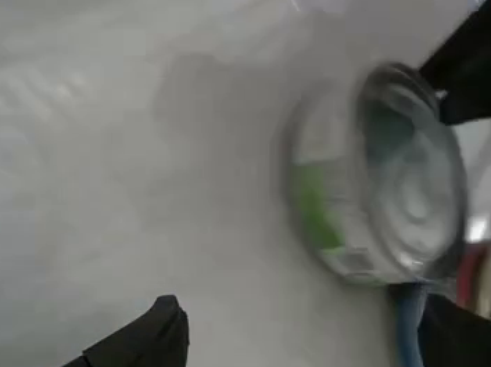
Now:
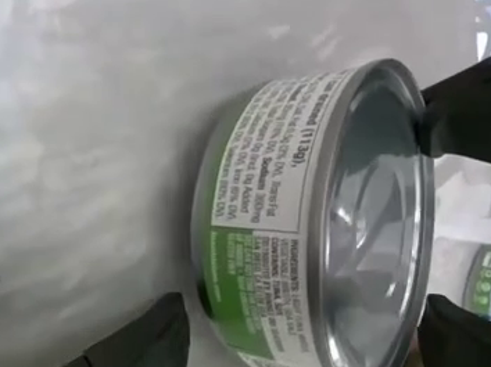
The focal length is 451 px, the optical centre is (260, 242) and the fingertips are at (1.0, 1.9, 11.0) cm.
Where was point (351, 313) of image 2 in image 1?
[409, 231]
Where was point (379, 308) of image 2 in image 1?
[435, 221]
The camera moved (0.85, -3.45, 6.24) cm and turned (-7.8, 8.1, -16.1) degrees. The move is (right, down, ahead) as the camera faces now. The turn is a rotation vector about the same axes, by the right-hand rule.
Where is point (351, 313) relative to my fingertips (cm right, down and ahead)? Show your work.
In image 1: (409, 231)
Lens distortion: small
Corrected for the turn = (409, 231) rotated by (7.8, -8.1, 16.1) degrees = (348, 203)
Shift in y = 203 - 313 = -110 px
Pixels from centre = 203 - 242 = -39 px
Depth = (focal length · move down - pixels from centre · move ahead) / shift = (451 · (-3.45) - (-39) · 6.24) / (-110) = (-1555.95 - (-243.36)) / (-110) = -1312.59 / (-110) = 11.9 cm
Right of the camera = (x - centre x) · depth / focal length = (351 - 260) · 11.9 / 451 = 2.4 cm
Down from the camera = (y - centre y) · depth / focal length = (313 - 242) · 11.9 / 451 = 1.9 cm
Offset = (right, down, depth) - fingertips = (2.4, 1.9, 11.9) - (1.0, 1.9, 11.0) = (1.4, 0.0, 0.9) cm
Between the fingers? maybe
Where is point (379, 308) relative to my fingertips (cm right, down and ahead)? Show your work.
In image 1: (435, 221)
Lens distortion: small
Corrected for the turn = (435, 221) rotated by (7.8, -8.1, 16.1) degrees = (374, 201)
Shift in y = 201 - 308 = -107 px
Pixels from centre = 201 - 242 = -41 px
Depth = (focal length · move down - pixels from centre · move ahead) / shift = (451 · (-3.45) - (-41) · 6.24) / (-107) = (-1555.95 - (-255.84)) / (-107) = -1300.11 / (-107) = 12.2 cm
Right of the camera = (x - centre x) · depth / focal length = (379 - 260) · 12.2 / 451 = 3.2 cm
Down from the camera = (y - centre y) · depth / focal length = (308 - 242) · 12.2 / 451 = 1.8 cm
Offset = (right, down, depth) - fingertips = (3.2, 1.8, 12.2) - (1.0, 1.9, 11.0) = (2.2, -0.1, 1.2) cm
Between the fingers? maybe
